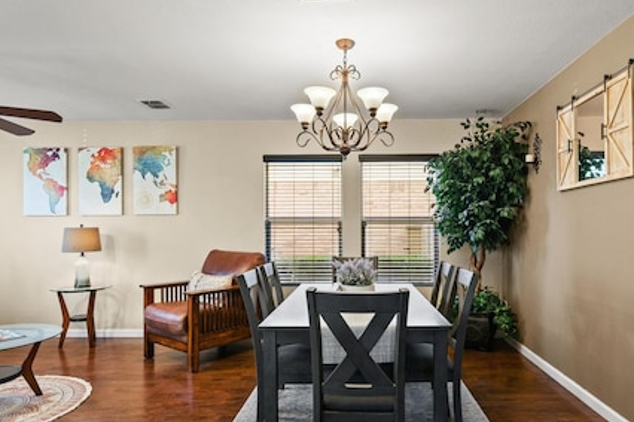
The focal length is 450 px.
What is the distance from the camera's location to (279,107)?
460 centimetres

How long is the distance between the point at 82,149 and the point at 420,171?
150 inches

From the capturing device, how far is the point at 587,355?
2.93 metres

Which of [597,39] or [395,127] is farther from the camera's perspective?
[395,127]

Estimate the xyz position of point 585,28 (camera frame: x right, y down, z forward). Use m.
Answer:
(1.66, -1.12, 2.68)

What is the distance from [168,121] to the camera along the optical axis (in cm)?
523

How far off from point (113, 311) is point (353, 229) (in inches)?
112

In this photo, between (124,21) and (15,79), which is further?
(15,79)

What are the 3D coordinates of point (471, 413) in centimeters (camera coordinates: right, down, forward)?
(101, 133, 279)

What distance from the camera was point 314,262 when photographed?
5058 millimetres

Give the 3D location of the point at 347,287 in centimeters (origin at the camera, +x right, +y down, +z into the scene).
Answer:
(20, 50, 286)

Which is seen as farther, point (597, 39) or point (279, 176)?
point (279, 176)

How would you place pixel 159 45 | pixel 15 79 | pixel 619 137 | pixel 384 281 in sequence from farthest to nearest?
pixel 384 281, pixel 15 79, pixel 159 45, pixel 619 137

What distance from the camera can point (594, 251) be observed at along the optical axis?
9.45 ft

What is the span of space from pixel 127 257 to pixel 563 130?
15.1ft

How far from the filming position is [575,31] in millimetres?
2721

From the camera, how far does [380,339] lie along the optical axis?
6.87 feet

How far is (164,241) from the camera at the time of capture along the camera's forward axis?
17.1 feet

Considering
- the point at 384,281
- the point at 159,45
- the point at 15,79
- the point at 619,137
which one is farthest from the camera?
the point at 384,281

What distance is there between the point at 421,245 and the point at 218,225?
2320 mm

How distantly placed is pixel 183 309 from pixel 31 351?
45.1 inches

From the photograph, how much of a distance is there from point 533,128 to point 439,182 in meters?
0.97

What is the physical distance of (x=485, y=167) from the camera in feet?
13.7
